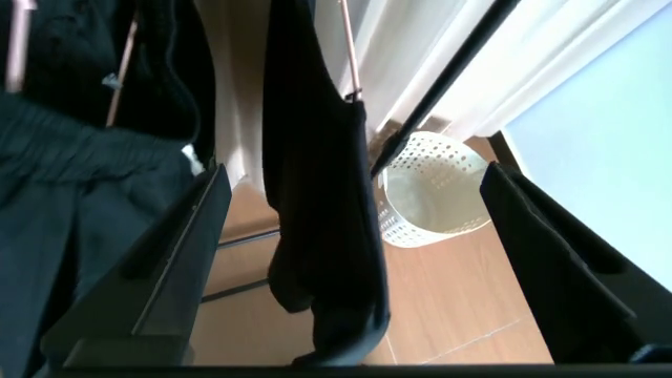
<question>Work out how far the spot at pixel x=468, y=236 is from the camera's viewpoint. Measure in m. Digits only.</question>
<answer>1.45</answer>
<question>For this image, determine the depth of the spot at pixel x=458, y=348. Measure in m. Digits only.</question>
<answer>1.25</answer>
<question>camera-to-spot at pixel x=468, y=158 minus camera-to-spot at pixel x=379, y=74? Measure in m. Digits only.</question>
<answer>0.40</answer>
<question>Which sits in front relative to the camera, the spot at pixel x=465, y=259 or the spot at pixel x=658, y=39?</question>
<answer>spot at pixel x=658, y=39</answer>
